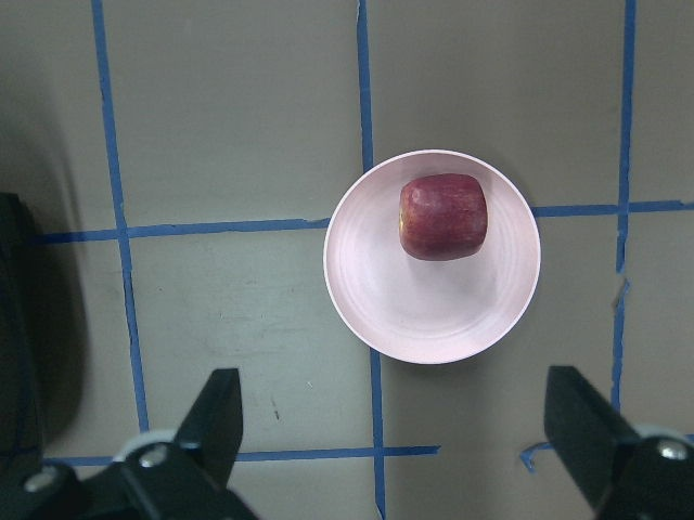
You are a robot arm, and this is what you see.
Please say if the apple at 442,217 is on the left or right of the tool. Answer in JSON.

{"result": "right"}

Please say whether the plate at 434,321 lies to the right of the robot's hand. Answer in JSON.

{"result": true}

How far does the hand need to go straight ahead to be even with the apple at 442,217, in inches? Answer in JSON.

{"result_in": 9.8}

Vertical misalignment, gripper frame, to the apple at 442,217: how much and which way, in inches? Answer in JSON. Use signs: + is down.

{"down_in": -0.8}

